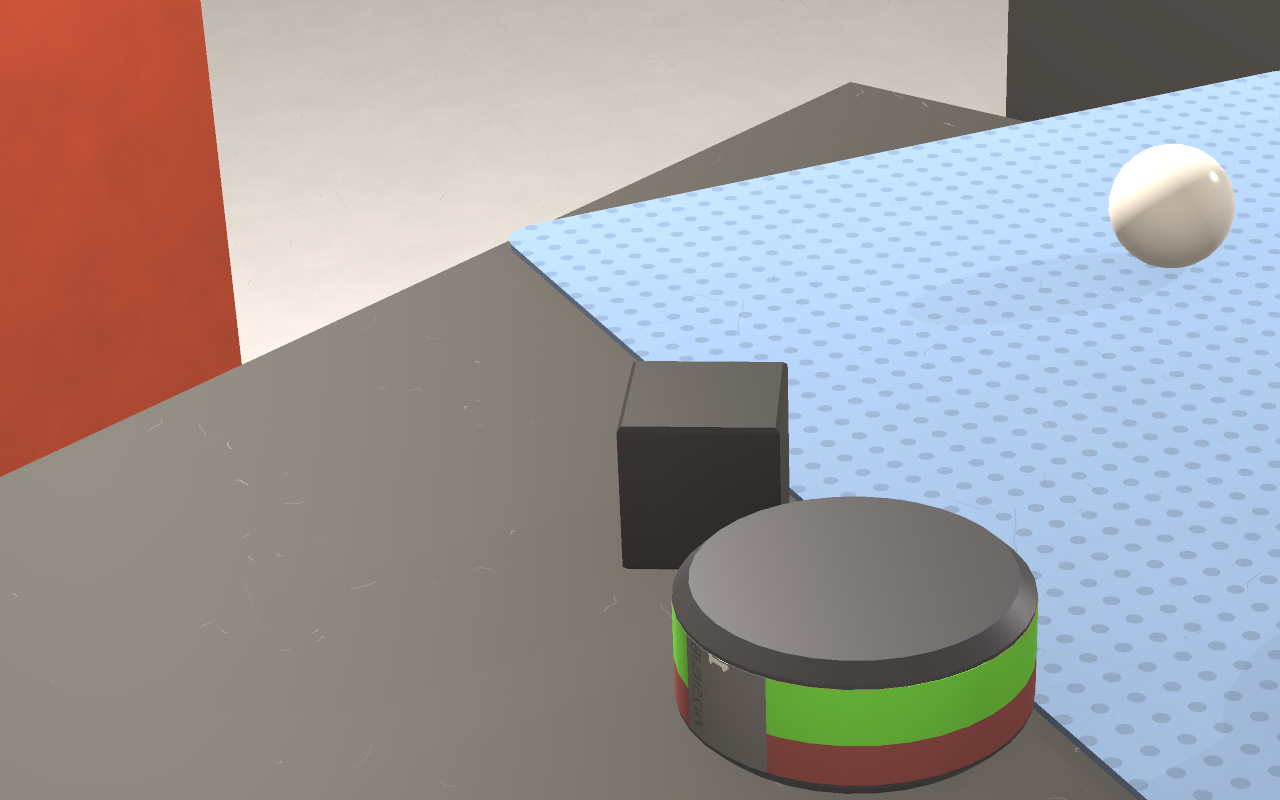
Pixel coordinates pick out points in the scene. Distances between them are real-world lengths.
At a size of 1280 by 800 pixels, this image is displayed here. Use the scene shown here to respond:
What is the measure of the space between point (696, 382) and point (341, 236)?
2.345m

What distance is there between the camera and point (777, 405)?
0.690 meters

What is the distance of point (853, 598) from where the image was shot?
609 millimetres

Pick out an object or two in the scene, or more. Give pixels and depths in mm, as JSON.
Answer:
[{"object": "ball", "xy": [1171, 206], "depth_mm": 836}, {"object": "cube", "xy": [698, 453], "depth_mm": 682}]

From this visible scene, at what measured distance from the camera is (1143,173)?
842 millimetres

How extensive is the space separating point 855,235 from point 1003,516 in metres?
0.202

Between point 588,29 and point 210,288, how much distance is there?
1750 mm

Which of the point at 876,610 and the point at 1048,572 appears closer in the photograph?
the point at 876,610

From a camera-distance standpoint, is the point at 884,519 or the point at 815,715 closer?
the point at 815,715

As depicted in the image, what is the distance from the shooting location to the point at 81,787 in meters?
0.618

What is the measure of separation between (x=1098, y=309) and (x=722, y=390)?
183mm

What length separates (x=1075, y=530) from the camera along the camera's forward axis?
706 mm

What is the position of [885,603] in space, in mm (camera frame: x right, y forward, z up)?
(56, 606, -46)

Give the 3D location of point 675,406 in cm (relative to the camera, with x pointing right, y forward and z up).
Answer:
(0.9, 69.2, -0.2)

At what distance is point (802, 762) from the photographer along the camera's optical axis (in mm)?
594

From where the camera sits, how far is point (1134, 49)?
3.094 m

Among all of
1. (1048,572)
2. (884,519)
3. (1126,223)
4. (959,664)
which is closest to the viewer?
(959,664)

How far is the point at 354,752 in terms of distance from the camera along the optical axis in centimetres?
62.7
